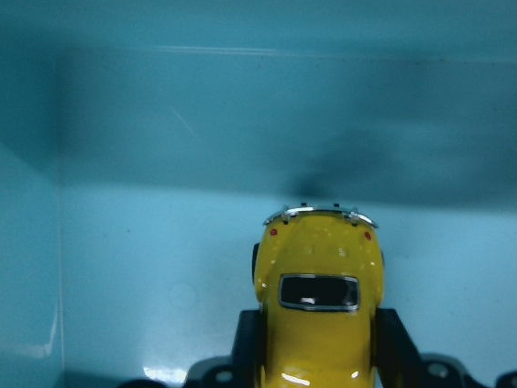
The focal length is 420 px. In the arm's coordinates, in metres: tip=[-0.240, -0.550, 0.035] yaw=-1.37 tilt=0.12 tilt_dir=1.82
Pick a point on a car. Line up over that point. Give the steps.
Car: at (319, 300)
Spot straight below the gripper: (318, 337)
Error right in the picture ≈ 0.002 m
Error up in the picture ≈ 0.023 m
Picture right, in the arm's axes = (cos(yaw), sin(yaw)) = (cos(-1.37), sin(-1.37)) = (0.199, -0.980)
Picture up, in the arm's axes = (-sin(yaw), cos(yaw)) = (0.980, 0.199)
Move = error right × picture right + error up × picture up = 0.002 × (0.199, -0.980) + 0.023 × (0.980, 0.199) = (0.023, 0.003) m
Target = tip + move = (-0.240, -0.550) + (0.023, 0.003) = (-0.217, -0.547) m
Distance to move = √(0.023² + 0.003²) = 0.023 m
Already lined up (within 0.02 m)? 0.023 ≥ 0.02, so no
